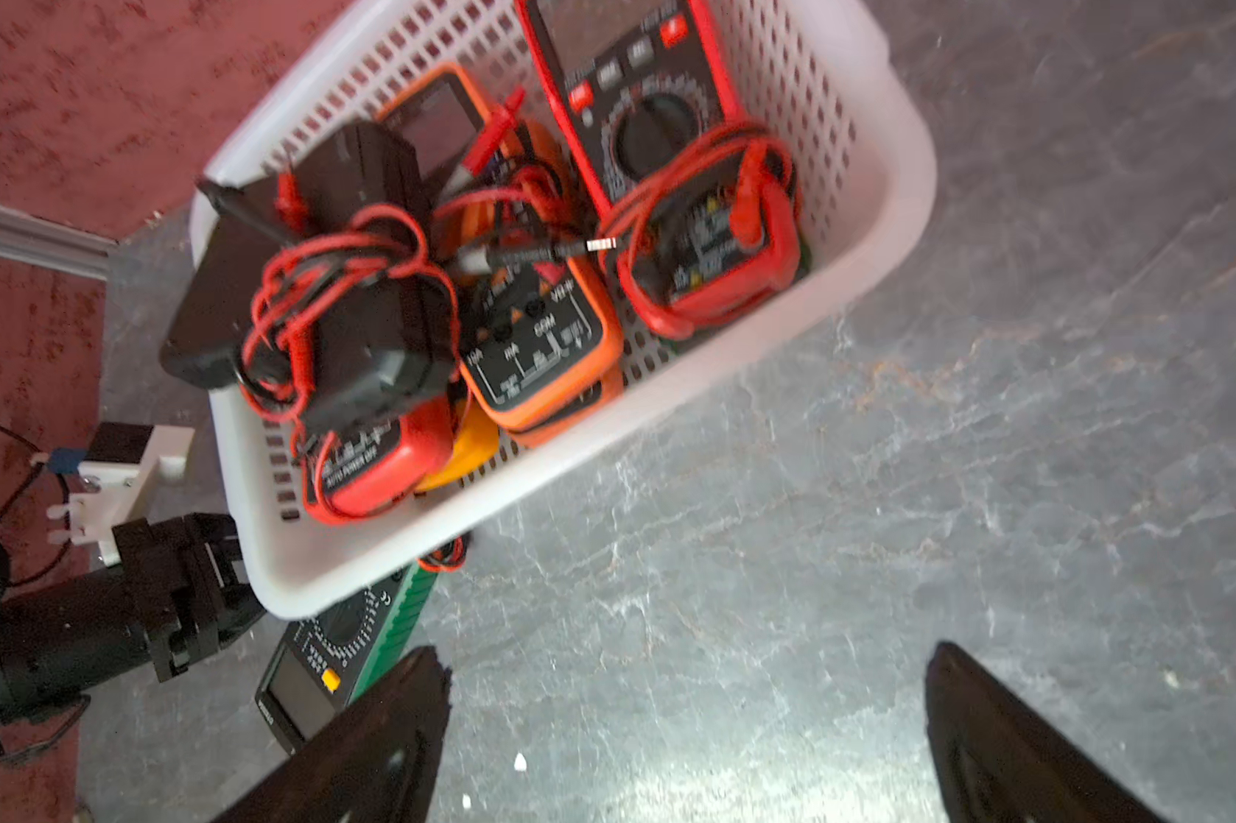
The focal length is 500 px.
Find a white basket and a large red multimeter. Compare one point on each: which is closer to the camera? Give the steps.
White basket: at (806, 43), depth ~ 18.4 cm
Large red multimeter: at (619, 24), depth ~ 21.5 cm
Depths: 18.4 < 21.5
Answer: white basket
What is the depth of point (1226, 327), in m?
0.206
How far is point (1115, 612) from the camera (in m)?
0.209
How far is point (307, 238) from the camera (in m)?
0.191
